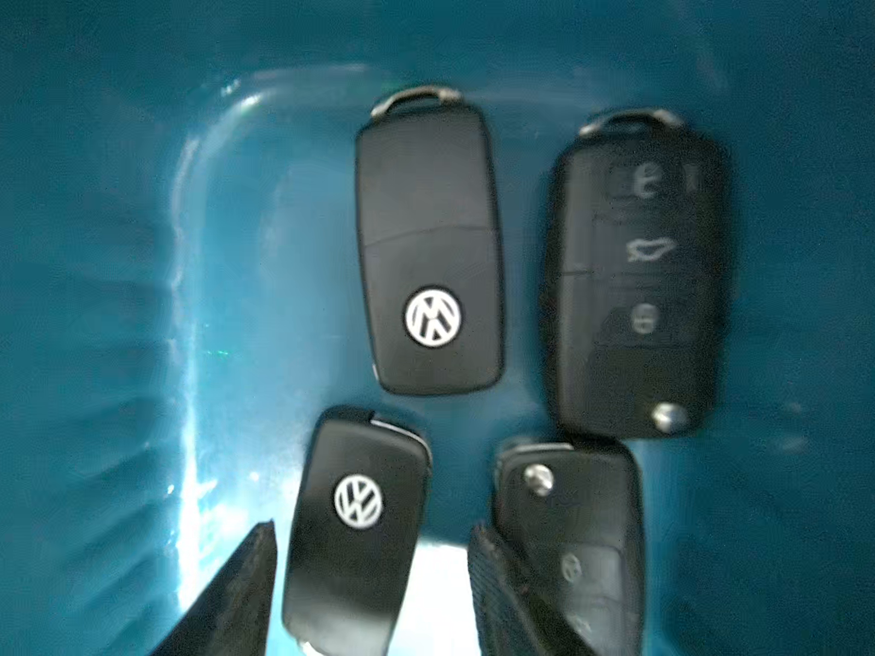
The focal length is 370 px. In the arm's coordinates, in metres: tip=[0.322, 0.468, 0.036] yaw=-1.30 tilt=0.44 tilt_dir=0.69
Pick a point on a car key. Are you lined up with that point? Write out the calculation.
Car key: at (356, 544)
Going straight down, the gripper lands at: (387, 539)
Gap right in the image ≈ -0.007 m
Gap up in the image ≈ 0.001 m
Image right, in the arm's axes = (cos(yaw), sin(yaw)) = (cos(-1.30), sin(-1.30)) = (0.267, -0.964)
Image up, in the arm's axes = (-sin(yaw), cos(yaw)) = (0.964, 0.267)
Move = gap right × image right + gap up × image up = -0.007 × (0.267, -0.964) + 0.001 × (0.964, 0.267) = (-0.001, 0.007) m
Target = tip + move = (0.322, 0.468) + (-0.001, 0.007) = (0.321, 0.475) m
Distance to move = √((-0.001)² + 0.007²) = 0.007 m
Lined up (within 0.02 m)? 0.007 < 0.02, so yes
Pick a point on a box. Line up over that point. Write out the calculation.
Box: at (45, 284)
Going straight down, the gripper lands at: (387, 539)
Gap right in the image ≈ -0.069 m
Gap up in the image ≈ 0.060 m
Image right, in the arm's axes = (cos(yaw), sin(yaw)) = (cos(-1.30), sin(-1.30)) = (0.267, -0.964)
Image up, in the arm's axes = (-sin(yaw), cos(yaw)) = (0.964, 0.267)
Move = gap right × image right + gap up × image up = -0.069 × (0.267, -0.964) + 0.060 × (0.964, 0.267) = (0.039, 0.083) m
Target = tip + move = (0.322, 0.468) + (0.039, 0.083) = (0.361, 0.551) m
Distance to move = √(0.039² + 0.083²) = 0.092 m
Already lined up (within 0.02 m)? 0.092 ≥ 0.02, so no
